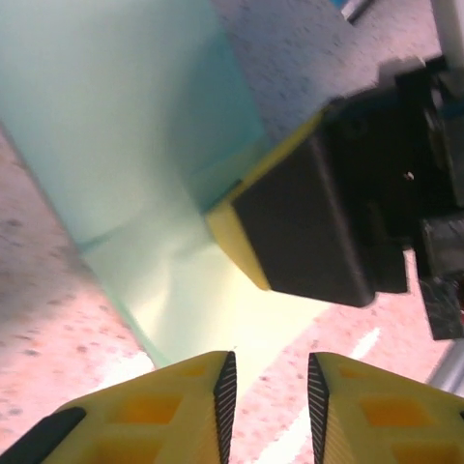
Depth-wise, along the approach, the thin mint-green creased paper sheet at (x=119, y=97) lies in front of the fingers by 3.0 in.
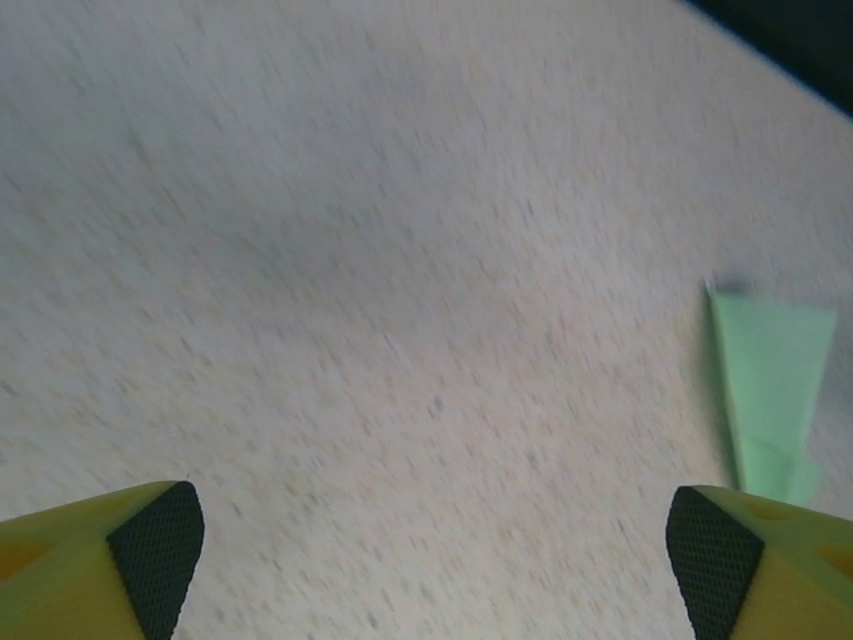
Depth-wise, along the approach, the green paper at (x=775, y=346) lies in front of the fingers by 10.4 in.
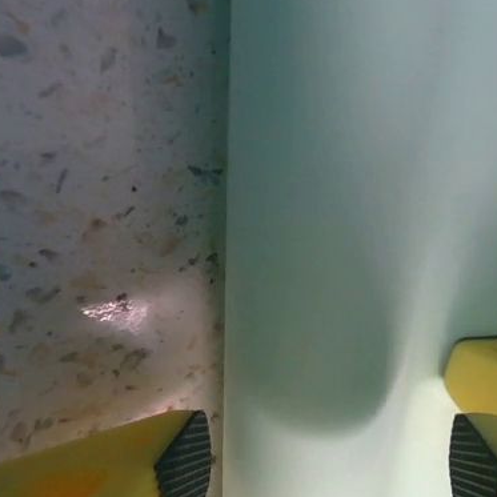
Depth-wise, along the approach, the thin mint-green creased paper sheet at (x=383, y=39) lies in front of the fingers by 1.0 in.
